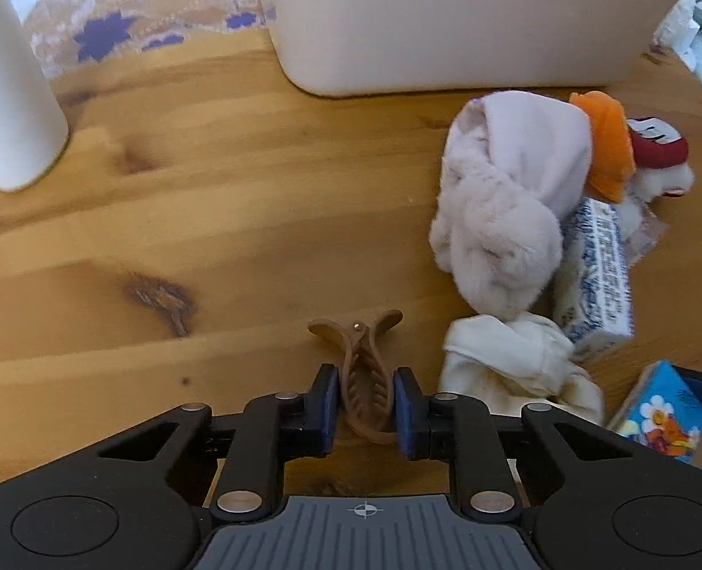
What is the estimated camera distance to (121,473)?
65mm

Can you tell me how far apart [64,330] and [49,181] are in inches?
3.85

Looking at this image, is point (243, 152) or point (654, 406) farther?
point (243, 152)

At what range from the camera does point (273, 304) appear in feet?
0.621

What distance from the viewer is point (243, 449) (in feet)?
0.257

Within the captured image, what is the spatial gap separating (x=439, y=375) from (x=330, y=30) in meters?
0.175

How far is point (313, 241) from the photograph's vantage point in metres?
0.204

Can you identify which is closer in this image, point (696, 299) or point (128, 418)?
point (128, 418)

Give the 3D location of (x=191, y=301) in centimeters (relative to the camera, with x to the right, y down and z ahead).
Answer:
(-7.3, 0.8, 18.5)

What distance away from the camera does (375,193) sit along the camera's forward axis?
0.719 ft

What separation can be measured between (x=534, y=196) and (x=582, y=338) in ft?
0.201

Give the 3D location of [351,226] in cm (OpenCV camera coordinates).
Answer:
(0.0, -2.9, 20.9)

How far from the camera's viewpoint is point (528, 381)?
14.9cm

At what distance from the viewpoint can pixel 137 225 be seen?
0.198 meters

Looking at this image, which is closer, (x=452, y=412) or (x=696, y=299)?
(x=452, y=412)

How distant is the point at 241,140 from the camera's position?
0.742ft

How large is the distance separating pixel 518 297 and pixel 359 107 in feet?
0.516

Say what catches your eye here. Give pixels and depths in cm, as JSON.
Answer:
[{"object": "round wooden table", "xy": [196, 198], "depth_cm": 20.8}]
